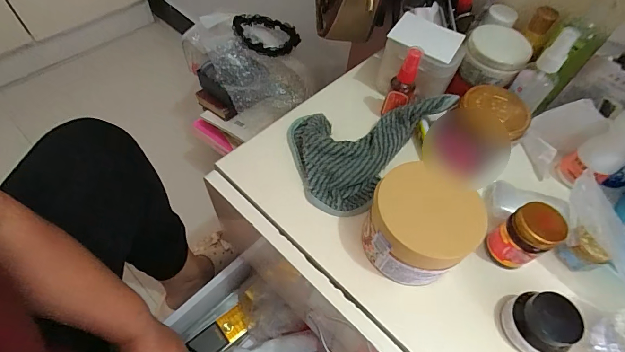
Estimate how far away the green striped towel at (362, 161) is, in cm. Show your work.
Endpoints: (288, 128), (457, 102)
True size ≈ 20.3 cm
Apparent size = sqrt((457 - 288)^2 + (128 - 102)^2) = 171 px
Focal length ≈ 350 px
Distance from the camera = focal length * true size / apparent size = 350 * 20.3 / 171 = 41.5 cm
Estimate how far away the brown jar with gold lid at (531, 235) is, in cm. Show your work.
Endpoints: (491, 258), (558, 211)
True size ≈ 7.9 cm
Apparent size = sqrt((558 - 491)^2 + (258 - 211)^2) = 82 px
Distance from the camera = focal length * true size / apparent size = 350 * 7.9 / 82 = 33.7 cm
